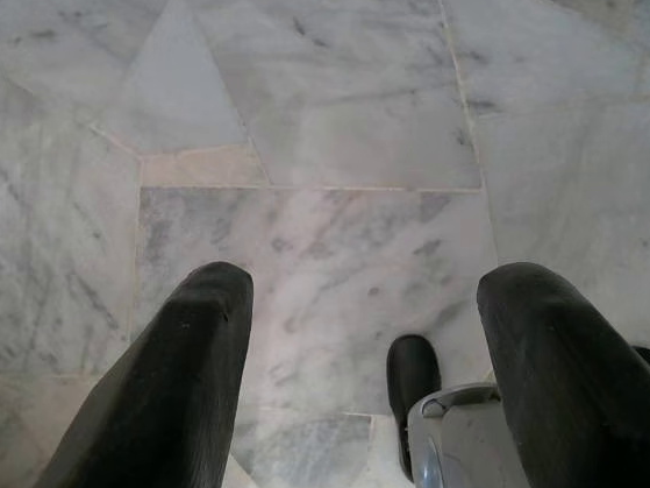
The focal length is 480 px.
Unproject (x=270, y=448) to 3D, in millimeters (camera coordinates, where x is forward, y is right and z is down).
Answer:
(630, -75, 278)

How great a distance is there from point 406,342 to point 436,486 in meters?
0.33

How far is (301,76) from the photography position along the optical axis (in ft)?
2.23

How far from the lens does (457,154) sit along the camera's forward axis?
64.6 cm

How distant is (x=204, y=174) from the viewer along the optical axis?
0.68 m

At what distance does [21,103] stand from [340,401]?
0.65 meters

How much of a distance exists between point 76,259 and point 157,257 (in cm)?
12.5

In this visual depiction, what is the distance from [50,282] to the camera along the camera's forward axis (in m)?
0.69

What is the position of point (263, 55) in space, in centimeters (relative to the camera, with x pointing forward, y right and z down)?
(69.0, -9.0, -27.2)

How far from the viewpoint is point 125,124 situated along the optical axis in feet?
2.31

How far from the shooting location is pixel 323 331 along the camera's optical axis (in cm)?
63.9

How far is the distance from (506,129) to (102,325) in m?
0.63

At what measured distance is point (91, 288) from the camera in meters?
0.68

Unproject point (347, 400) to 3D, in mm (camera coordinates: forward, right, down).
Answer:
(626, 29, 210)

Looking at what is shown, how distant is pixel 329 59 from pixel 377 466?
0.56m

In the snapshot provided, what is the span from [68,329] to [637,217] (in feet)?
2.65

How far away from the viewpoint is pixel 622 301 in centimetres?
60.9

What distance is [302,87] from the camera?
0.68m
